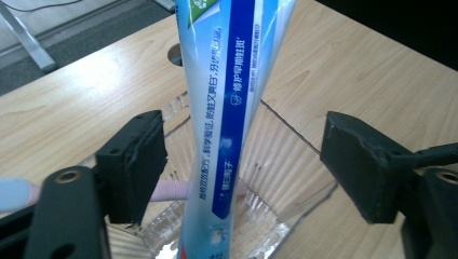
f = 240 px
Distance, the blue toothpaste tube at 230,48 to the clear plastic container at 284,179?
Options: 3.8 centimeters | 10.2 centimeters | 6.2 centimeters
10.2 centimeters

